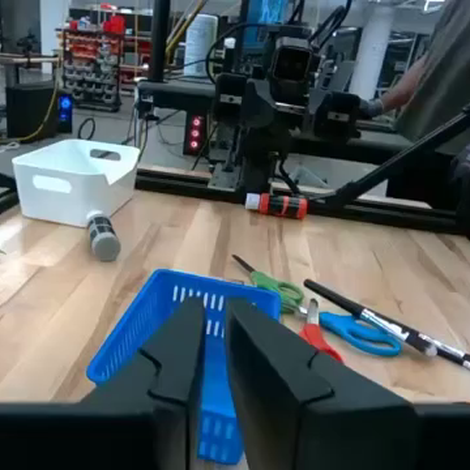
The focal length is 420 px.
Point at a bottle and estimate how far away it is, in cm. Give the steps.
Location: (285, 206)
Edges: (245, 202), (305, 208)
Apparent span = sqrt((305 - 245)^2 + (208 - 202)^2) = 60 px
Physical span: about 9.9 cm
Depth = focal length * physical span / apparent span = 420 * 9.9 / 60 = 69.3 cm
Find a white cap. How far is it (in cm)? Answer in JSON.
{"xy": [253, 197], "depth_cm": 71.7}
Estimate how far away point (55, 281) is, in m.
0.465
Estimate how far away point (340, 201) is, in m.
0.730
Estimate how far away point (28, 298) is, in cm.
42.9
